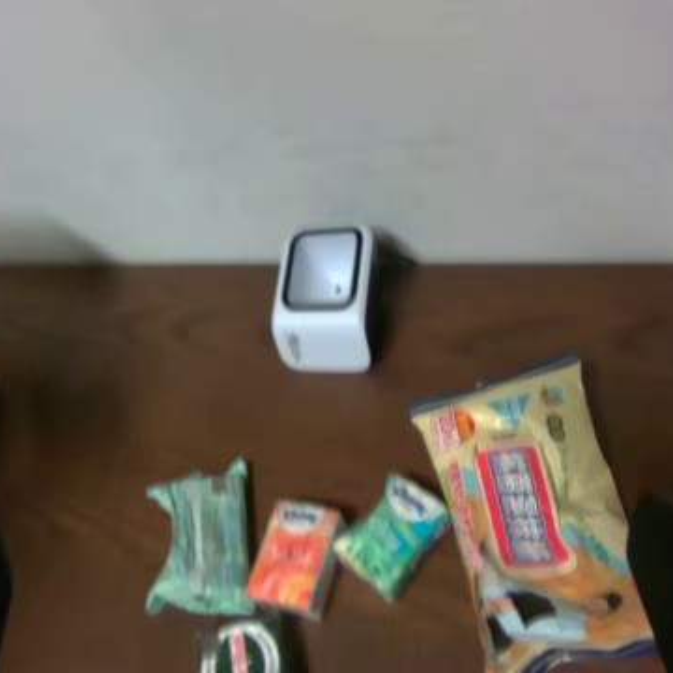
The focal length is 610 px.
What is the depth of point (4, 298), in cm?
83.6
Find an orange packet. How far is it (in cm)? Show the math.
Position in the image: (294, 563)
Endpoints: (281, 609), (312, 505)
Span in pixels = sqrt((312 - 281)**2 + (609 - 505)**2) = 109 px
Physical span ~ 7.5 cm
Depth = focal length * physical span / span in pixels = 610 * 7.5 / 109 = 42.0 cm
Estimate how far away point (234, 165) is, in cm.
61.9
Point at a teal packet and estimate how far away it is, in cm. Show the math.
Position in the image: (199, 586)
Endpoints: (200, 473), (200, 612)
Span in pixels = 612 - 473 = 139 px
Physical span ~ 10.5 cm
Depth = focal length * physical span / span in pixels = 610 * 10.5 / 139 = 46.1 cm
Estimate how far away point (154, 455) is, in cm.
57.0
